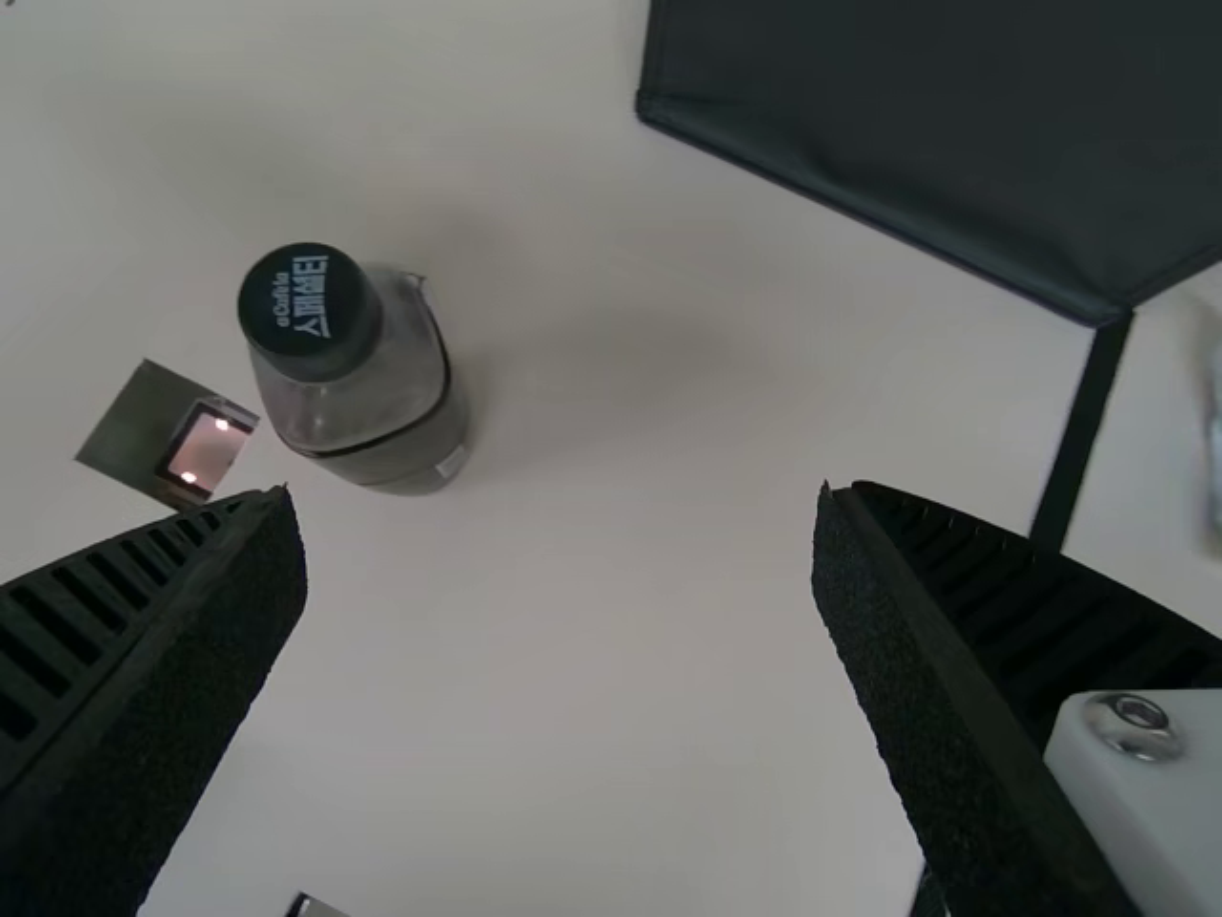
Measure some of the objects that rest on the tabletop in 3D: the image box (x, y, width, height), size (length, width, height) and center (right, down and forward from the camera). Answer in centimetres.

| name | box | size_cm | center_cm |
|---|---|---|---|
| clear bottle with black cap | [239, 243, 229, 250] | [6.0, 5.4, 16.2] | [-8.8, -2.0, 29.4] |

